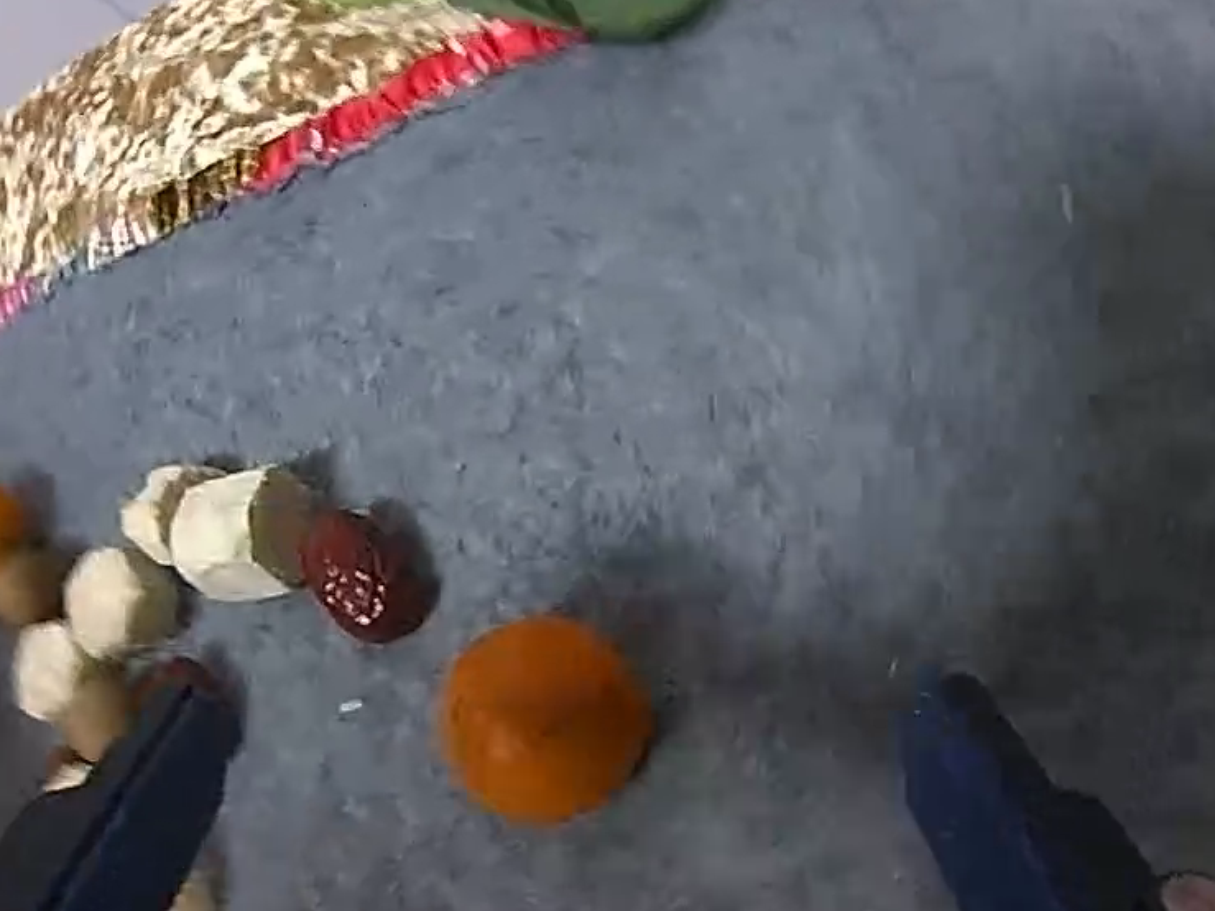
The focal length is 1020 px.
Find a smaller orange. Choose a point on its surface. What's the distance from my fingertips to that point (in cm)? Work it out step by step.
Where the fingertips would meet: at (573, 709), depth ≈ 12.9 cm
Smaller orange: at (545, 721), depth ≈ 14.8 cm
Ahead = object depth − fingertip depth = 14.8 − 12.9 = 1.9 cm
Right of the fingertips ≈ -0.4 cm
Down from the fingertips ≈ 0.7 cm
Distance = √(ahead² + right² + down²) = √(1.9² + (-0.4)² + 0.7²) = 2.1 cm
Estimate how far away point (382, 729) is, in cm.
18.6
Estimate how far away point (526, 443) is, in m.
0.190
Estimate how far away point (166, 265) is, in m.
0.261
